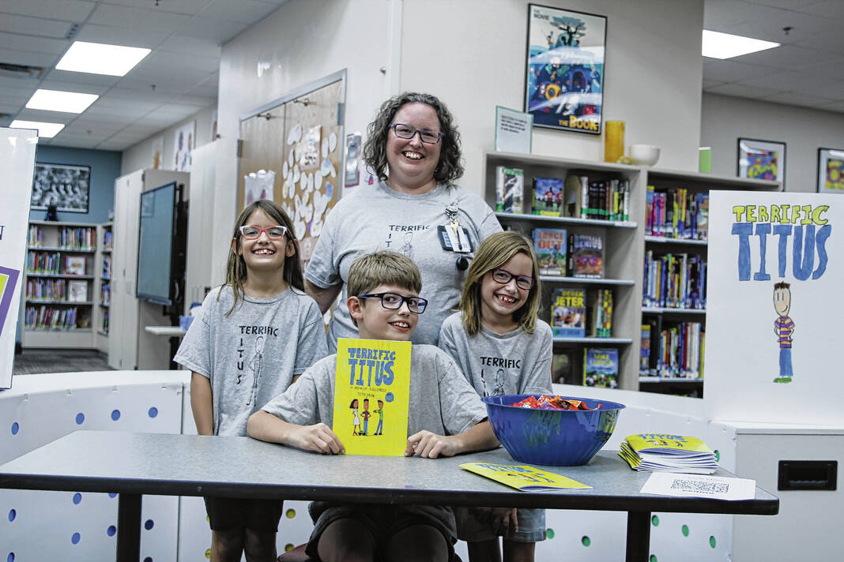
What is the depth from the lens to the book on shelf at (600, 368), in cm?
415.6
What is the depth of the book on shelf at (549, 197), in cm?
407.0
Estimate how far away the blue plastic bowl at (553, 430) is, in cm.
149.1
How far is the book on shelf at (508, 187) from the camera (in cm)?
391.6
